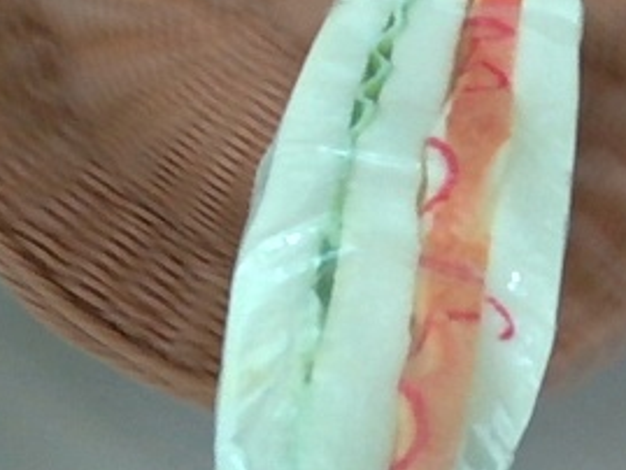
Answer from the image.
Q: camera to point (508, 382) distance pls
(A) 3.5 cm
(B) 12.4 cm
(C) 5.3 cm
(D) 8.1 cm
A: B
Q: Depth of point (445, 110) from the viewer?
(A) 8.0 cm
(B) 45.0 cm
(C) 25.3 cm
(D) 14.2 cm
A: D
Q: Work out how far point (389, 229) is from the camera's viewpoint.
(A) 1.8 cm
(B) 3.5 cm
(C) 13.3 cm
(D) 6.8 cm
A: C
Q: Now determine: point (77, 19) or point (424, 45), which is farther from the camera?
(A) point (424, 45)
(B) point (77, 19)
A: B
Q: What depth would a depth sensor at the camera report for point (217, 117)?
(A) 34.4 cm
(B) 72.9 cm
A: A
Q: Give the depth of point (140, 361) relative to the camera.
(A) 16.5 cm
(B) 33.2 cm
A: B
